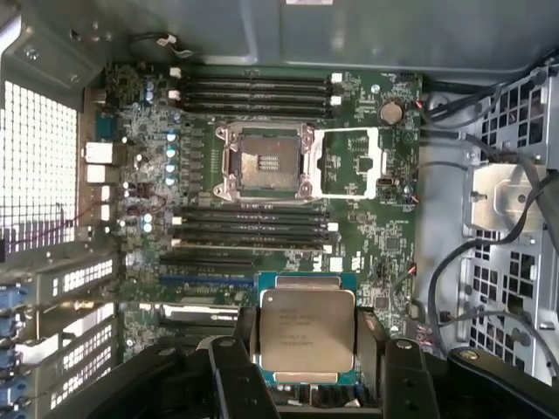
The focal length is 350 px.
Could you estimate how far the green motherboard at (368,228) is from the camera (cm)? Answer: The depth is 33.3 cm.
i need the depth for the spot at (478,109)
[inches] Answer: 13.5 in.
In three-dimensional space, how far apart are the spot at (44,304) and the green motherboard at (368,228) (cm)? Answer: They're about 26.9 cm apart.
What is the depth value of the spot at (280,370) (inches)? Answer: Around 6.2 in.
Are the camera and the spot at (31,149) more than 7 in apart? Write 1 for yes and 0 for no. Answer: 1
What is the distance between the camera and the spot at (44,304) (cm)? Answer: 23.3 cm, roughly.
